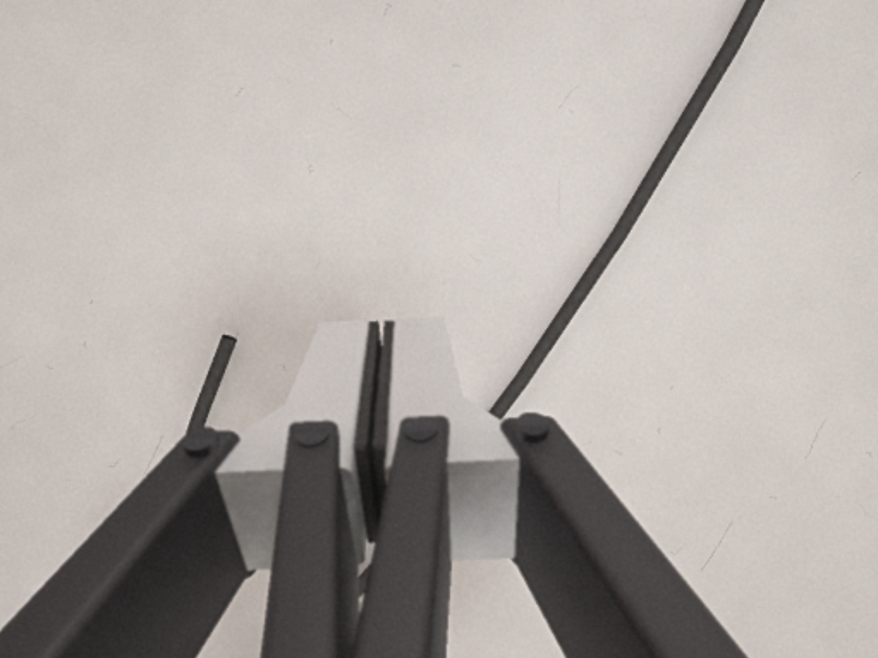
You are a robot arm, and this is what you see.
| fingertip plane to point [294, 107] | 11.6 centimeters |
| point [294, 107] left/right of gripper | Left |
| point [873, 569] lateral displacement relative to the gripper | Right 16.4 centimeters |
